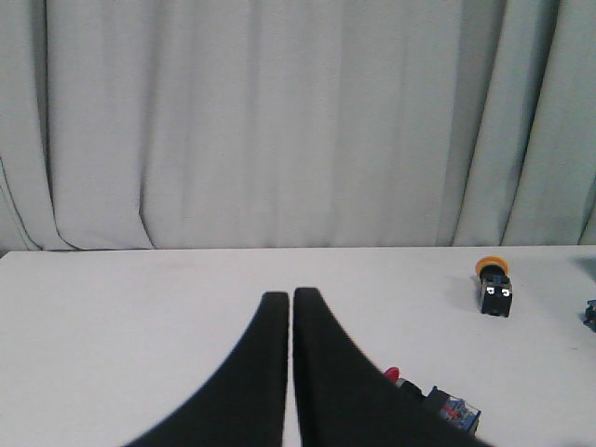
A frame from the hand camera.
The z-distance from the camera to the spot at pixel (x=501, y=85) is 60.0cm.
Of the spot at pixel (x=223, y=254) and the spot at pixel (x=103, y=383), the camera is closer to the spot at pixel (x=103, y=383).
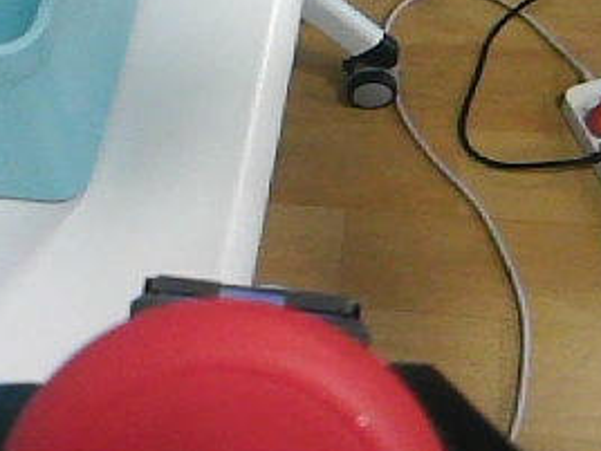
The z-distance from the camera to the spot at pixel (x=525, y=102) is 130.6cm.
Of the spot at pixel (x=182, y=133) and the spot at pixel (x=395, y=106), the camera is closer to the spot at pixel (x=182, y=133).
